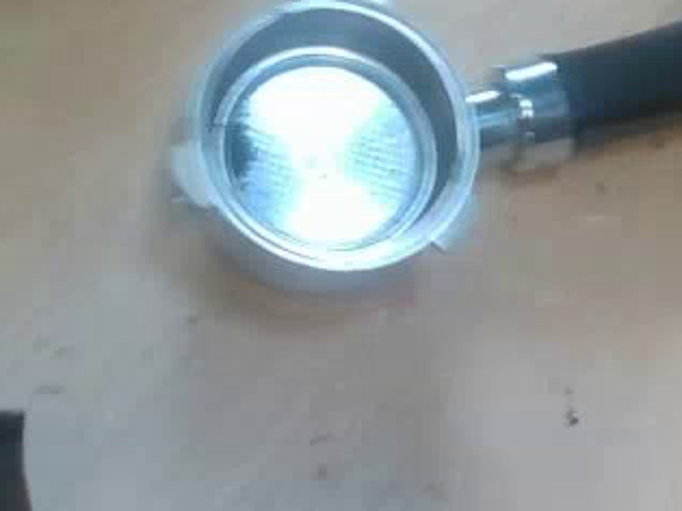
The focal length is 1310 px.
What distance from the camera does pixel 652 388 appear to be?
0.30 m

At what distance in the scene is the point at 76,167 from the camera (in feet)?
0.99

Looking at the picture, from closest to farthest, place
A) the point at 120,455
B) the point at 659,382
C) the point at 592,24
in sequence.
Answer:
the point at 120,455 < the point at 659,382 < the point at 592,24

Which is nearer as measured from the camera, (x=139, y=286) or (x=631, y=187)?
(x=139, y=286)

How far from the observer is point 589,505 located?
0.28 m

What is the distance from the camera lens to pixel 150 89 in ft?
1.03

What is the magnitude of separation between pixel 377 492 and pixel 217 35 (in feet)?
0.40

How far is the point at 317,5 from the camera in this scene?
28.8cm

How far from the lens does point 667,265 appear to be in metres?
0.31

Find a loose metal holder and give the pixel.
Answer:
(338, 152)

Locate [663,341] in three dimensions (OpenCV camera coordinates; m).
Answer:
(0.076, 0.020, 0.305)

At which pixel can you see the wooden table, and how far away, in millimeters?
(631, 364), 301 millimeters

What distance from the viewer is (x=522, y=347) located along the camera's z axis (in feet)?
0.98

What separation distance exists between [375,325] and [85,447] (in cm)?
6.7

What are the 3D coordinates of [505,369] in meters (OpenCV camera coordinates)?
(0.037, 0.026, 0.296)

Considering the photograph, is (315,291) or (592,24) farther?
(592,24)

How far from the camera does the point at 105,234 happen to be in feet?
0.97

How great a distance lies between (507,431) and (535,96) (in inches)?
3.05

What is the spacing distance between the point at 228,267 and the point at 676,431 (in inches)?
4.24
